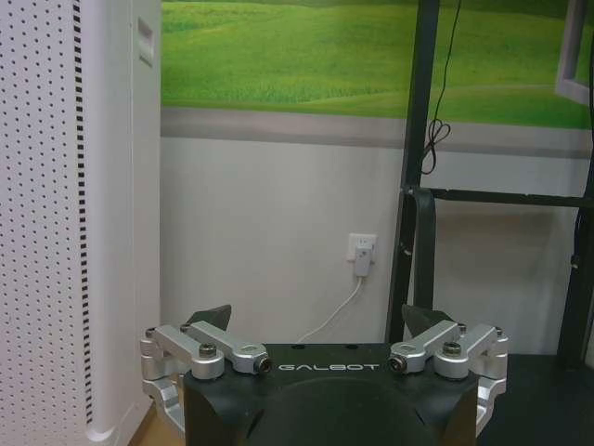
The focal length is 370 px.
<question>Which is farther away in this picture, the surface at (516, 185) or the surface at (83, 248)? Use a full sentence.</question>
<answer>Between the surface at (83, 248) and the surface at (516, 185), the one that lies farther from the camera is the surface at (516, 185).</answer>
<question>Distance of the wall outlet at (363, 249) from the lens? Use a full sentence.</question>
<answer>From the lens, the wall outlet at (363, 249) is about 42.6 inches away.</answer>
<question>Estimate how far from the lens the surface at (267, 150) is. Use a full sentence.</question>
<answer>Relative to the camera, the surface at (267, 150) sits at a depth of 41.8 inches.</answer>
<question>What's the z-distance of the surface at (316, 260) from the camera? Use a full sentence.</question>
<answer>Judging by eye, the surface at (316, 260) is 43.9 inches from the camera.</answer>
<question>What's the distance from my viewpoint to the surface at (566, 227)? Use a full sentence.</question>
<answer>In this image, the depth of the surface at (566, 227) is roughly 43.3 inches.</answer>
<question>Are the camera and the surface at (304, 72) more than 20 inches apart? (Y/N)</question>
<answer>Y</answer>
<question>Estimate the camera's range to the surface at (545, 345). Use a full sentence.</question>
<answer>Judging by eye, the surface at (545, 345) is 45.8 inches from the camera.</answer>
